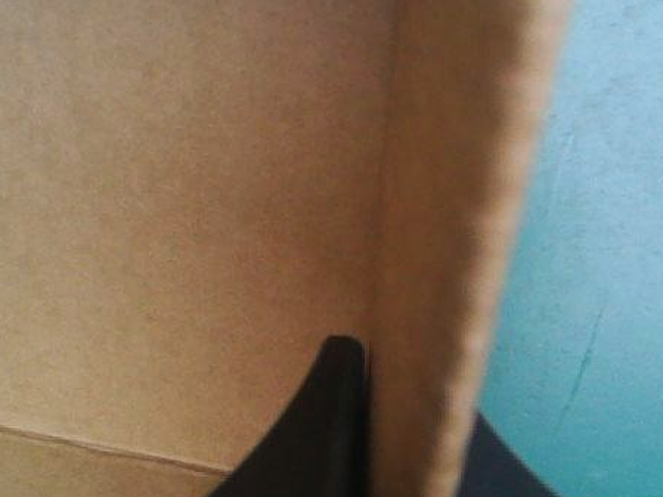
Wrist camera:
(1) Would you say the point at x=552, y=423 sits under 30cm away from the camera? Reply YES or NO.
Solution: YES
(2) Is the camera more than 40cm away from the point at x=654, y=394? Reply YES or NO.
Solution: NO
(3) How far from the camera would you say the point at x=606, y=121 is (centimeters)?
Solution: around 20.7cm
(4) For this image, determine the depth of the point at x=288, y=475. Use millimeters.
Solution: around 81mm
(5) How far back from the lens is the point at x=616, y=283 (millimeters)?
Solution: around 215mm
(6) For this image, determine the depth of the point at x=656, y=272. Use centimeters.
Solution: around 21.2cm
